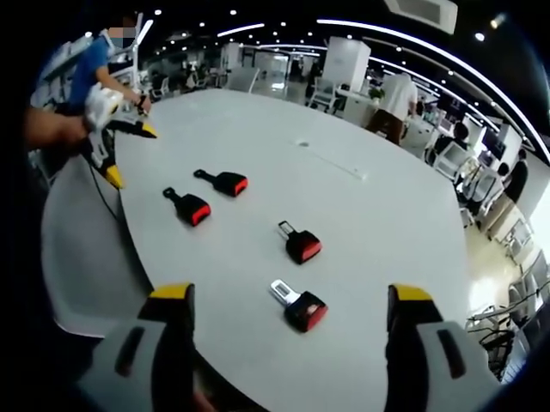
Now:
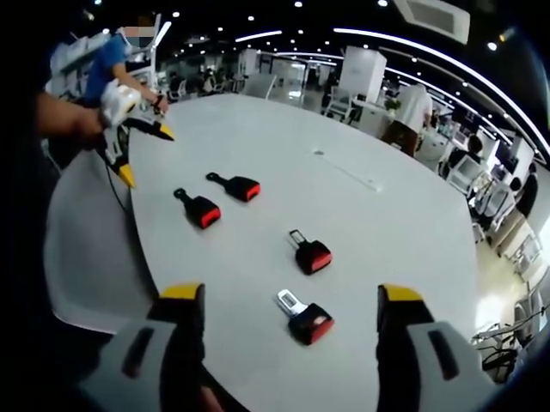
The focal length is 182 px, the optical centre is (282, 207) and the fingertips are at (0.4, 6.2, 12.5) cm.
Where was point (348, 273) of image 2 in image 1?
[337, 260]
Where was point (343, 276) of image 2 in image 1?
[333, 264]
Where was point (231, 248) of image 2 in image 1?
[222, 243]
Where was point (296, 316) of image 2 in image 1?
[290, 305]
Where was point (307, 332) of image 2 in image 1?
[302, 320]
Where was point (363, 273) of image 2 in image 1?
[353, 260]
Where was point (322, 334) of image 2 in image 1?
[317, 321]
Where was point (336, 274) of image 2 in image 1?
[326, 262]
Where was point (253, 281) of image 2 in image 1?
[245, 274]
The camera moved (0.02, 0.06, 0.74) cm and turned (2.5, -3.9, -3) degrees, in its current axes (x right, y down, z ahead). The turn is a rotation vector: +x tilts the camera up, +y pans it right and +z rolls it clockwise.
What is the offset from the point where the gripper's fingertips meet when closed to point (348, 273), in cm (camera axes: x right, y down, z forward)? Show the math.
Match in image 1: (337, 260)
Lens distortion: small
Corrected for the turn = (337, 260) rotated by (-2.5, 3.9, 3) degrees = (349, 273)
Disparity in x = 349 - 348 = 1 px, too small to triangulate
Depth: about 28.9 cm
Right of the camera: about 11.6 cm
Down from the camera: about 11.5 cm
Offset = (right, down, depth) - fingertips = (11.6, 11.5, 28.9) - (0.4, 6.2, 12.5) = (11.2, 5.3, 16.4) cm
Between the fingers? no
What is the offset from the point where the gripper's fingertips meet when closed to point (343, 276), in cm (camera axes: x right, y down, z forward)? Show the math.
Match in image 1: (333, 264)
Lens distortion: small
Corrected for the turn = (333, 264) rotated by (-2.5, 3.9, 3) degrees = (344, 277)
Disparity in x = 344 - 343 = 1 px, too small to triangulate
Depth: about 28.4 cm
Right of the camera: about 10.5 cm
Down from the camera: about 11.9 cm
Offset = (right, down, depth) - fingertips = (10.5, 11.9, 28.4) - (0.4, 6.2, 12.5) = (10.1, 5.7, 15.9) cm
Between the fingers? no
